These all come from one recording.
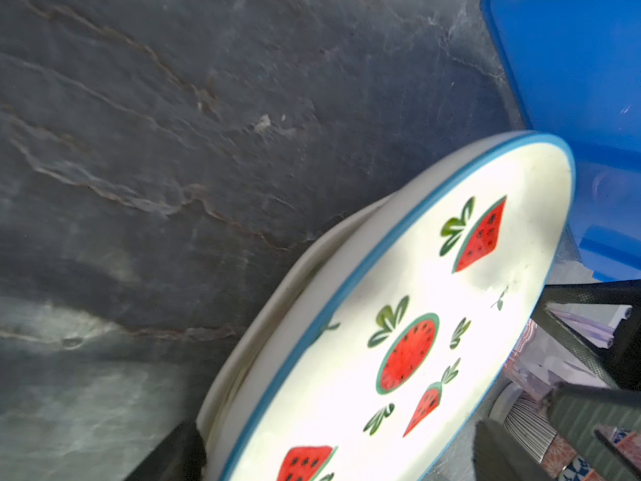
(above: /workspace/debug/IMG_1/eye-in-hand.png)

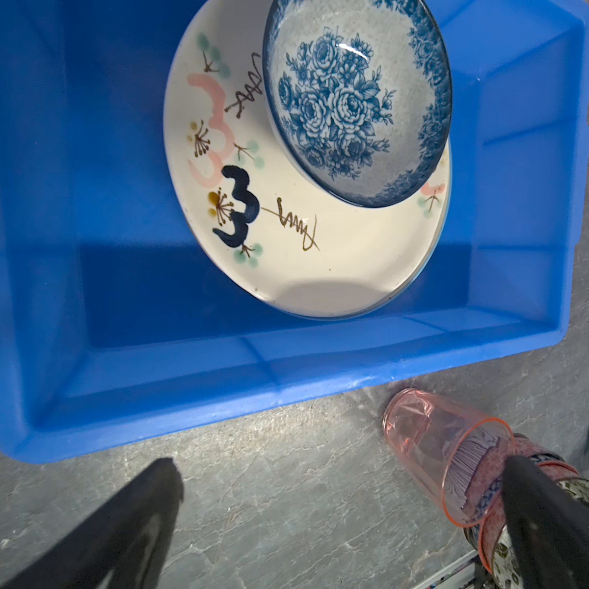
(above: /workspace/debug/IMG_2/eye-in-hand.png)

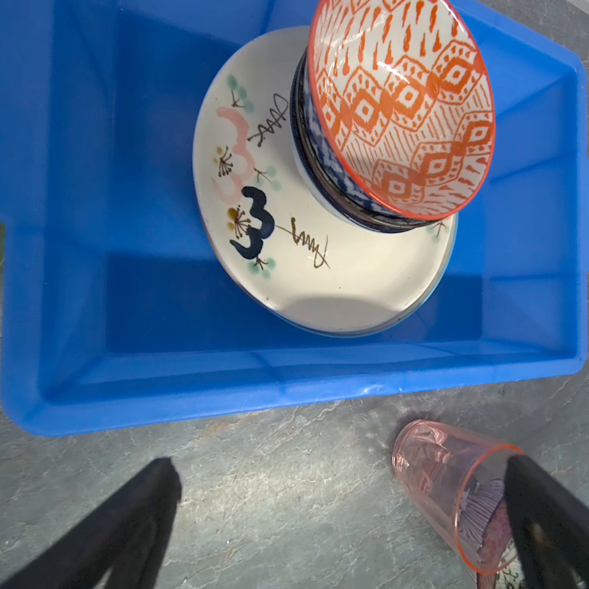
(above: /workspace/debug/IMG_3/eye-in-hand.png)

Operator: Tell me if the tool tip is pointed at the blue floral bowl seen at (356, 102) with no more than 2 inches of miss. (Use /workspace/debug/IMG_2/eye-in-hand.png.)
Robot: no
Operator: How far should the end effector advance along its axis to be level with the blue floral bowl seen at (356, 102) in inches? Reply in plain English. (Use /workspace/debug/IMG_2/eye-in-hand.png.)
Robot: Approx. 7.4 inches.
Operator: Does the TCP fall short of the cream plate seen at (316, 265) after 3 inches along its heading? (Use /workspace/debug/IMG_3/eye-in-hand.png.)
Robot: yes
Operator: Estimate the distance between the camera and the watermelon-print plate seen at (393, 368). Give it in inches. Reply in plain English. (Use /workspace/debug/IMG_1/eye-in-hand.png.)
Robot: Estimated at 6.2 inches.
